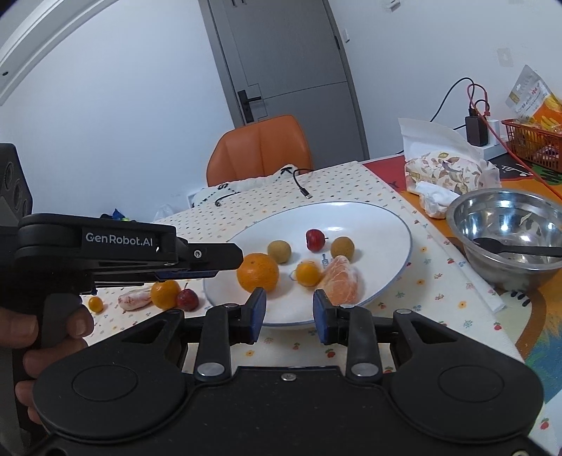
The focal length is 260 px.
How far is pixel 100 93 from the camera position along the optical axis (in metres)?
1.44

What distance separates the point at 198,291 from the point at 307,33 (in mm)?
1875

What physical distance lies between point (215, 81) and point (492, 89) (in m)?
1.65

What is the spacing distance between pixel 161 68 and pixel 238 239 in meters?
1.85

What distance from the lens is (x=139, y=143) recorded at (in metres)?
1.67

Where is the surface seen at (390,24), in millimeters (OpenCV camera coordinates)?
(469, -959, 865)

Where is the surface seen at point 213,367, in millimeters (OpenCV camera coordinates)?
(-19, 34, 57)

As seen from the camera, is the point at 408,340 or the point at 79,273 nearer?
the point at 408,340

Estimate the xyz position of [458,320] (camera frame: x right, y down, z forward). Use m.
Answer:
(0.131, 0.069, 0.164)

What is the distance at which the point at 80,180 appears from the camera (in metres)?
1.69

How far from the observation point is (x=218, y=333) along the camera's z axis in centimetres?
7.3

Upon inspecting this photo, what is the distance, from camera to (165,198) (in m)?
1.87

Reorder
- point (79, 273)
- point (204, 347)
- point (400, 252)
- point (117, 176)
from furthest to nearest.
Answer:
point (117, 176) → point (400, 252) → point (79, 273) → point (204, 347)

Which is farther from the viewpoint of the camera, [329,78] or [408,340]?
[329,78]

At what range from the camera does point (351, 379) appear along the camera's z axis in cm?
5.4

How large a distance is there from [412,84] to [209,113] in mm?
1324

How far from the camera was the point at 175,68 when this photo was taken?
147.4cm

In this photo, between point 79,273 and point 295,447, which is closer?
point 295,447

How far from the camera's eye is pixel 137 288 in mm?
347

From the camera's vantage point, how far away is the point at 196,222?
0.55 m

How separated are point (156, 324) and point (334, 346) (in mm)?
146

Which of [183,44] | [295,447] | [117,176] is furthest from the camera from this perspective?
[117,176]

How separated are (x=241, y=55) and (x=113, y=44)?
1.08m
